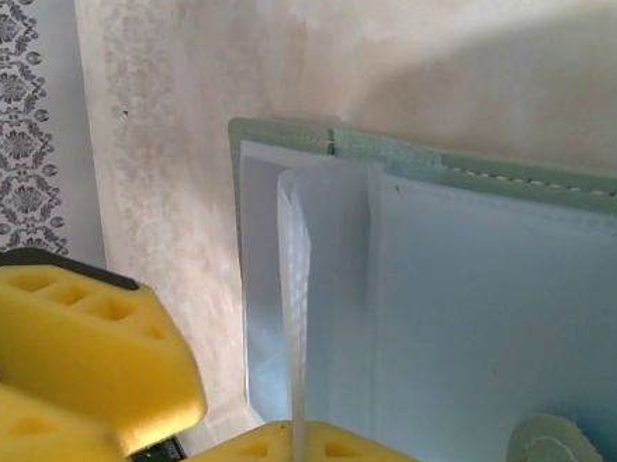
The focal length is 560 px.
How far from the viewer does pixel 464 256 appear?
0.097 m

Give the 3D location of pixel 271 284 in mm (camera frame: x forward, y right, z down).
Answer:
(171, -11, 17)

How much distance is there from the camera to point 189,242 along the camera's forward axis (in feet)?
0.904

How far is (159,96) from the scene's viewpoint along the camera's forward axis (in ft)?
0.936

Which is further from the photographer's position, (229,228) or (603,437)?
(229,228)

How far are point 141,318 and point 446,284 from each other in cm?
6.7

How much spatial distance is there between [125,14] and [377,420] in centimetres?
29.8

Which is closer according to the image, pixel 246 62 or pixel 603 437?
pixel 603 437

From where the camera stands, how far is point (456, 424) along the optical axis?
10.3 centimetres

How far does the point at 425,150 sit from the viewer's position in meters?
0.107

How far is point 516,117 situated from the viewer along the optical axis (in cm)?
8.7

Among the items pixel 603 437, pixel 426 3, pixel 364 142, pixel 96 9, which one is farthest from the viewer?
pixel 96 9

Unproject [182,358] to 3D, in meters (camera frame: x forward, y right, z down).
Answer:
(0.112, -0.026, 0.026)

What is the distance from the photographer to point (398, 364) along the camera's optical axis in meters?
0.118

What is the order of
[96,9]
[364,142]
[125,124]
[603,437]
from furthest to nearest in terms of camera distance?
[96,9], [125,124], [364,142], [603,437]

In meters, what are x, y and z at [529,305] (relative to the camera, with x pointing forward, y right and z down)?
(0.086, 0.034, 0.012)

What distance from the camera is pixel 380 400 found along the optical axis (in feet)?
0.413

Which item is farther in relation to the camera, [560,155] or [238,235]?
[238,235]

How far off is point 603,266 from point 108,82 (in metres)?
0.412

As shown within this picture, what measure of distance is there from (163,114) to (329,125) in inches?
6.73

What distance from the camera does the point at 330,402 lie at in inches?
5.42

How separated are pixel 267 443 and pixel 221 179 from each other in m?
0.149

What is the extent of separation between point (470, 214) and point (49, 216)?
60.8 centimetres
